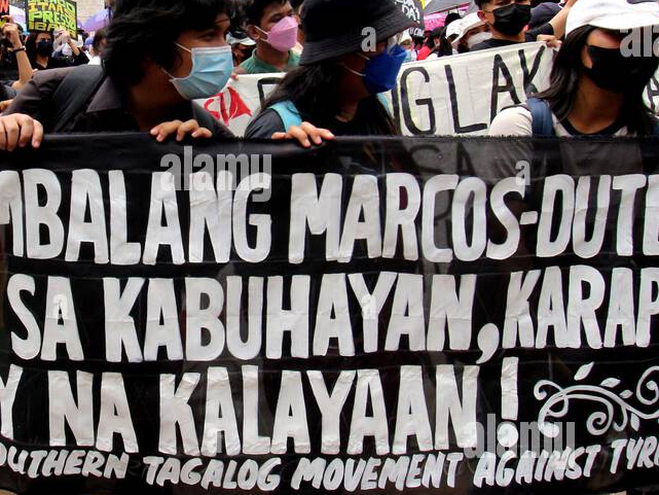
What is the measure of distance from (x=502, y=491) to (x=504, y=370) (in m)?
0.37

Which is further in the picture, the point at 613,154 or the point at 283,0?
the point at 283,0

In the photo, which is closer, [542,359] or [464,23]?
[542,359]

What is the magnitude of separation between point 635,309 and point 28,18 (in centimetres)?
1397

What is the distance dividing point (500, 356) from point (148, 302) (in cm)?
106

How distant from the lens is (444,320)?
2.16 metres

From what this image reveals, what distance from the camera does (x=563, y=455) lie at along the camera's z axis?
2.30m

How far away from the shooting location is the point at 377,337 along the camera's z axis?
2.12 meters

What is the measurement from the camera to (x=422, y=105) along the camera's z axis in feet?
13.3

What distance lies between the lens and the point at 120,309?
1968 millimetres

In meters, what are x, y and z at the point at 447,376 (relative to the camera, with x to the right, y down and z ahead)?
(0.34, 0.38, 2.18)

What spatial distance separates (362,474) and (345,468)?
55 mm

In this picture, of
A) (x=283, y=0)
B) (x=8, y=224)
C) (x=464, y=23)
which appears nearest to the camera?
(x=8, y=224)

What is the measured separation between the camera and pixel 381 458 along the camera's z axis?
2.16 meters

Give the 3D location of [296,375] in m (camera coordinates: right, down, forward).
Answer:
(-0.10, 0.37, 2.08)

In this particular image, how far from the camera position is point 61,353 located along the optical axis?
77.5 inches

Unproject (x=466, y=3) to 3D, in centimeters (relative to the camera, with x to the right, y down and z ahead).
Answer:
(224, -413, 1213)

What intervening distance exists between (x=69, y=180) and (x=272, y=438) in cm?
97

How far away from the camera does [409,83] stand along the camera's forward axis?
4049 mm

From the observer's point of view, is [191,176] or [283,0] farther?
[283,0]

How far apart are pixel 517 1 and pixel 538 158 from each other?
122 inches

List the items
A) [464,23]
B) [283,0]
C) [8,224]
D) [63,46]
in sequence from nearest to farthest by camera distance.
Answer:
[8,224], [283,0], [464,23], [63,46]

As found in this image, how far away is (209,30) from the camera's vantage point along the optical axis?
206 centimetres
